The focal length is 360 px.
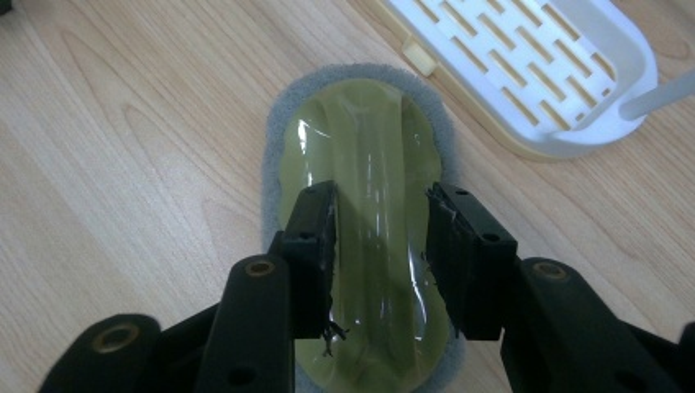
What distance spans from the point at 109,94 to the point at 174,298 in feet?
0.328

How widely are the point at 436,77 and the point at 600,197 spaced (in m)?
0.095

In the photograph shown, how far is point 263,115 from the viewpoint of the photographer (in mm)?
165

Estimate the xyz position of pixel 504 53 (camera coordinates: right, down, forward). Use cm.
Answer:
(7.1, -6.5, 16.0)

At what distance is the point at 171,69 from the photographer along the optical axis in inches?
6.59

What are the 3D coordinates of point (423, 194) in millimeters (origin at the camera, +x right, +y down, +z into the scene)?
(21, -1, 98)

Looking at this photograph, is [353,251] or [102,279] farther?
[102,279]

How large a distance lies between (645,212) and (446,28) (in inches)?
4.93

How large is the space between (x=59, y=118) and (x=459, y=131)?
0.608ft

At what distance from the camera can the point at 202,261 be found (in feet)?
0.510

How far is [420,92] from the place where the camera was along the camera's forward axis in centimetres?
14.6

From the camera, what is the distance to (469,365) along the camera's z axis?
0.152m

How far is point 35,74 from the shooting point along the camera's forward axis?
16.6 centimetres

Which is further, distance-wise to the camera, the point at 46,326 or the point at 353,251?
the point at 46,326

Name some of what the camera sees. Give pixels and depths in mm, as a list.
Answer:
- green oval scrubber (361,140): 94 mm

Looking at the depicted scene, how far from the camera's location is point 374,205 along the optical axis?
93 mm

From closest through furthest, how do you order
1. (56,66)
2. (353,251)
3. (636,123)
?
(353,251), (636,123), (56,66)

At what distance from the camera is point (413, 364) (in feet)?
0.303
